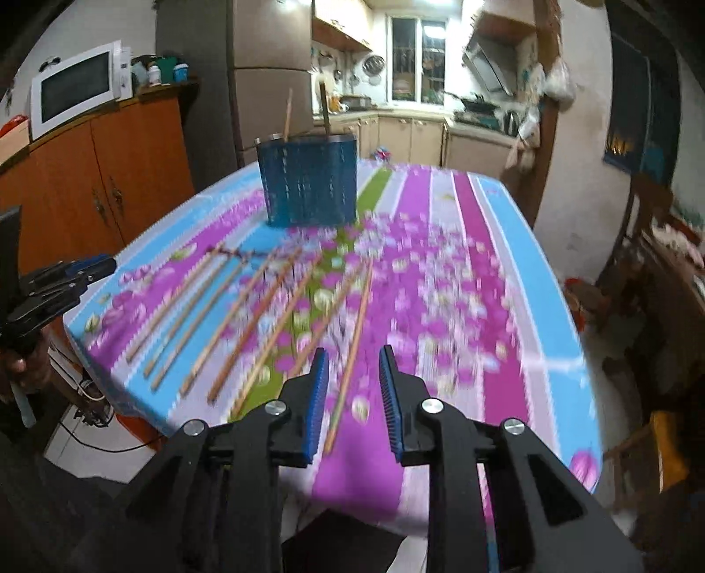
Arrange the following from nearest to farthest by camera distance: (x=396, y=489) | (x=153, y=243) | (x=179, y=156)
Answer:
1. (x=396, y=489)
2. (x=153, y=243)
3. (x=179, y=156)

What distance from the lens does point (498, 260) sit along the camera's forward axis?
0.350m

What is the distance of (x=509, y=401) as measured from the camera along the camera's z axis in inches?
7.57

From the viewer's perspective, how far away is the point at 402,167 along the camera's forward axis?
27.22 inches

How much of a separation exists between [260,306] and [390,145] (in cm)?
317.1

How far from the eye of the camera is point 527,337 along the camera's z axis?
0.243 meters

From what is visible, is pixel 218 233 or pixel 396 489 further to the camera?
pixel 218 233

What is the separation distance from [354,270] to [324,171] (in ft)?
0.481

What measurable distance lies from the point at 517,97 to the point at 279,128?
5.972ft

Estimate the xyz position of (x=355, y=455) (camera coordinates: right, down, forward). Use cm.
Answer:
(0.1, 11.7, 16.8)

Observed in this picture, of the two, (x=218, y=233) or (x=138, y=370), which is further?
(x=218, y=233)

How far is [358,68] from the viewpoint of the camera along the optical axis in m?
2.612

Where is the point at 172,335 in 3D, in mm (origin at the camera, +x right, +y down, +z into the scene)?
(-202, 49, 248)

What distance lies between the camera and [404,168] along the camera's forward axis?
68.4 cm

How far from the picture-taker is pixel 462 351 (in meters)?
0.236

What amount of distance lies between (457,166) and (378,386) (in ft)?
5.591

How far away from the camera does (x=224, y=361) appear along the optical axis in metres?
0.227

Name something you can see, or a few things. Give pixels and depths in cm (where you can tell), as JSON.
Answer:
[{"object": "holder", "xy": [309, 180], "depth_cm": 35.8}, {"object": "microwave", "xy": [75, 88]}]
